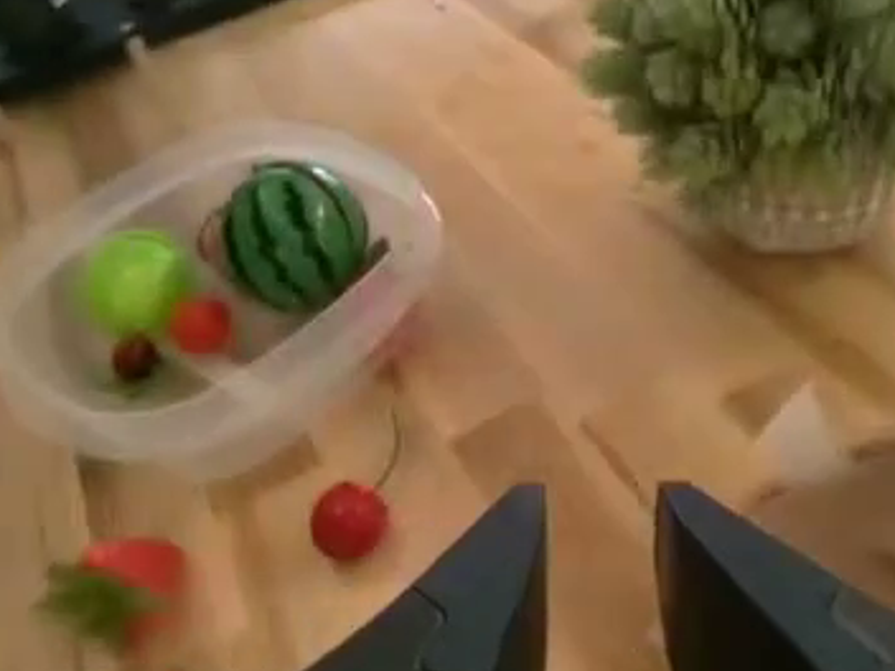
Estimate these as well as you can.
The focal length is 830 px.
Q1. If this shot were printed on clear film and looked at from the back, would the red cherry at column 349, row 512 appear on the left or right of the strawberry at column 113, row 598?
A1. Left.

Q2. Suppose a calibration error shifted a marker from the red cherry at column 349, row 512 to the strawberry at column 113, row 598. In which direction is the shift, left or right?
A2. Left.

